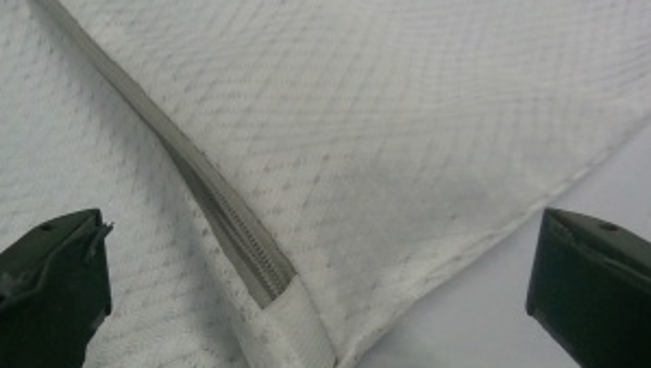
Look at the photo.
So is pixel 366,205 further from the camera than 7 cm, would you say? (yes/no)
yes
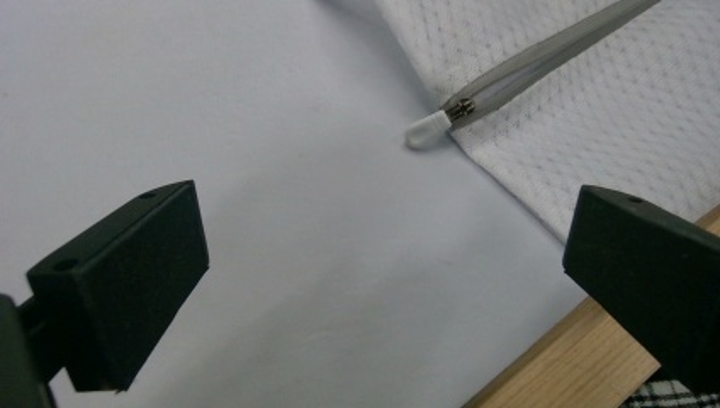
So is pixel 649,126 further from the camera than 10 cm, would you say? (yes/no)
yes
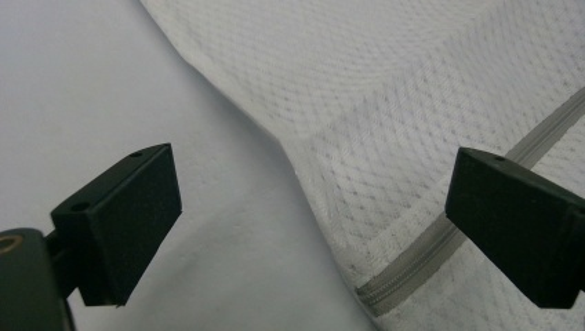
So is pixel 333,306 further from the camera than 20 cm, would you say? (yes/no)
no
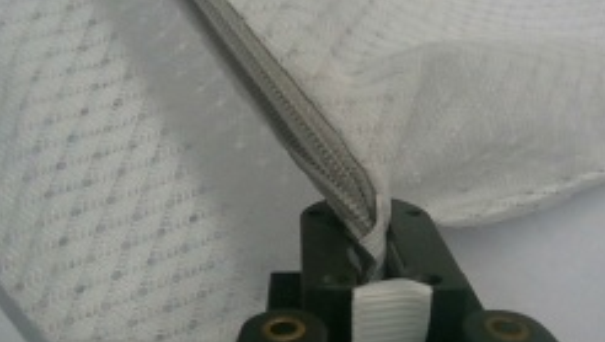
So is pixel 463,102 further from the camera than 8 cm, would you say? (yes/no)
yes
